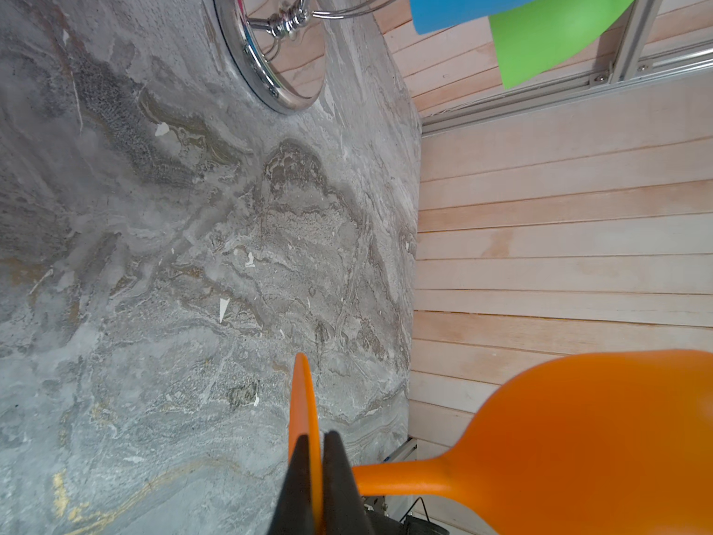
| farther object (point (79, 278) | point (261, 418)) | point (261, 418) |
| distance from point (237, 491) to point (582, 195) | 78.6 cm |
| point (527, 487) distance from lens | 10.3 cm |
